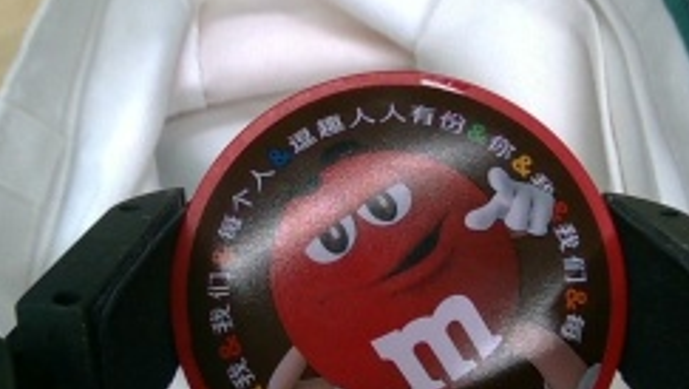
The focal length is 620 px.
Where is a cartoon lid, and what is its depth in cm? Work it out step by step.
Location: (398, 310)
Opposite edges: (177, 298), (622, 298)
Span in pixels = 622 - 177 = 445 px
Real span ≈ 5.8 cm
Depth = focal length · real span / span in pixels = 620 · 5.8 / 445 = 8.1 cm
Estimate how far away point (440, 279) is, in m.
0.078
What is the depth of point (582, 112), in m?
0.223
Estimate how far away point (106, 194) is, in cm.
21.7
